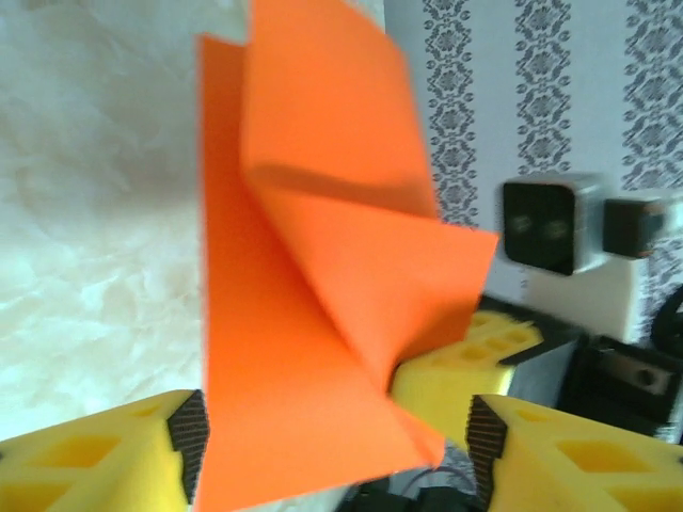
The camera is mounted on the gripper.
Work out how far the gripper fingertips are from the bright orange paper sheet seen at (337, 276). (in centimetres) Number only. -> 4.9
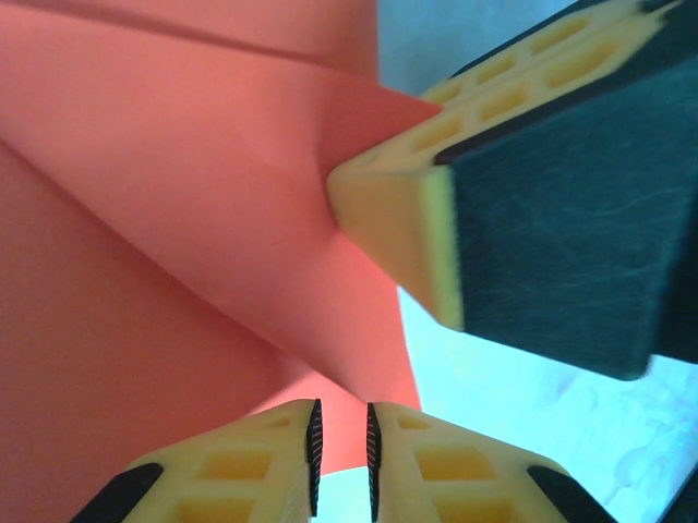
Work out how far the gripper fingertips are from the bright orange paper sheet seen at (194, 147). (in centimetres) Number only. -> 6.5
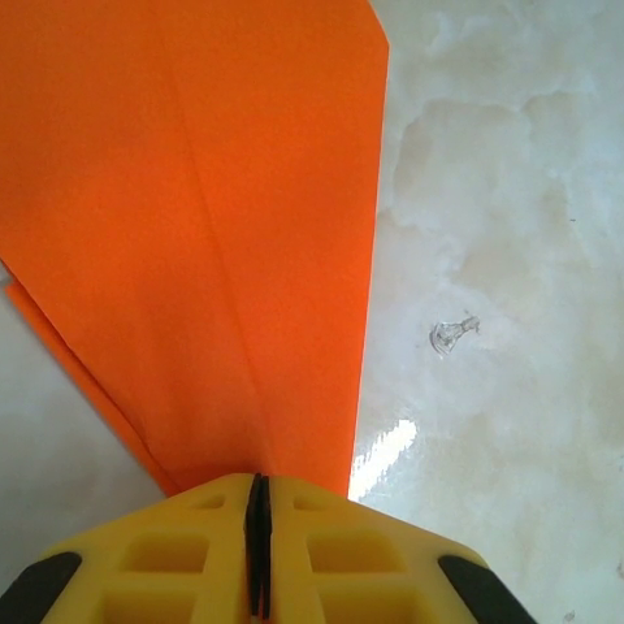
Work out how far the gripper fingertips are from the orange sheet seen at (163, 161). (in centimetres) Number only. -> 6.6
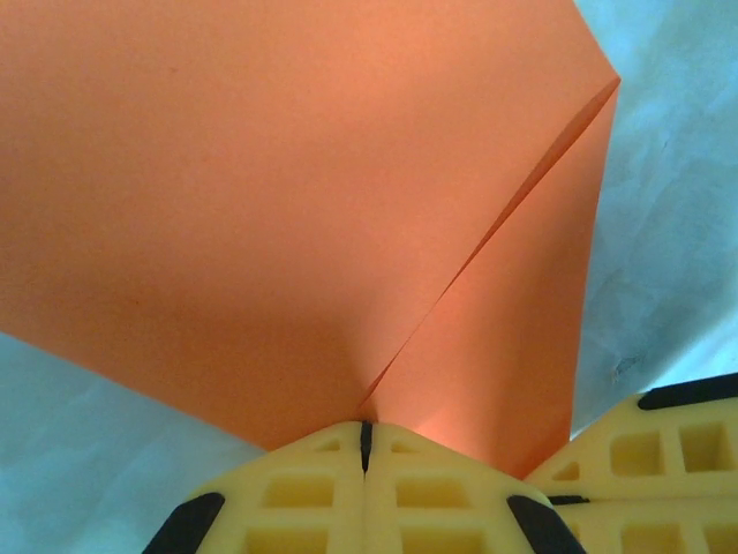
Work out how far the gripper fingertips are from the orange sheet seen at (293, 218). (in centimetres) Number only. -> 5.0
